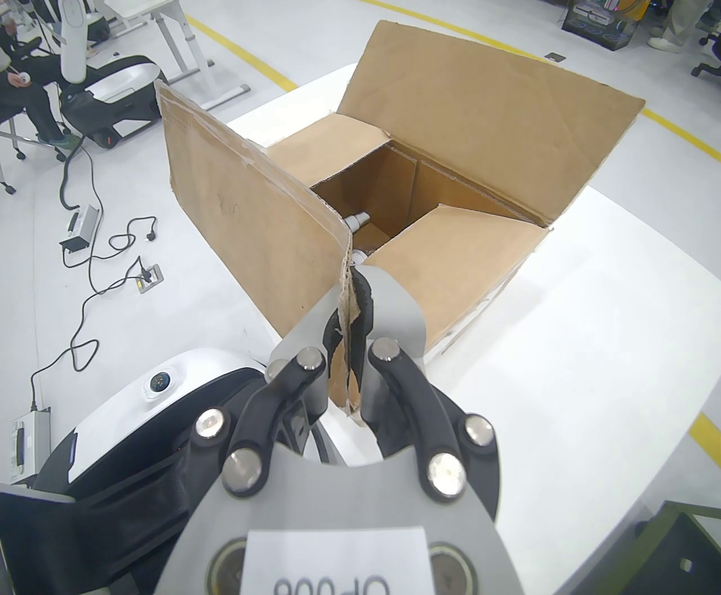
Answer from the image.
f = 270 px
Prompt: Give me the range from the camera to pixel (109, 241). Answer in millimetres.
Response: 1321 mm

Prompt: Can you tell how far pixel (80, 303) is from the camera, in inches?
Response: 45 in

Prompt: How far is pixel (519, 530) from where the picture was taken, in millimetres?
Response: 260 mm

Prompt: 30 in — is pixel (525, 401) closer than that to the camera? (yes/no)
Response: Yes

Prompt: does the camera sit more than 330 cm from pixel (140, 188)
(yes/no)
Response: No

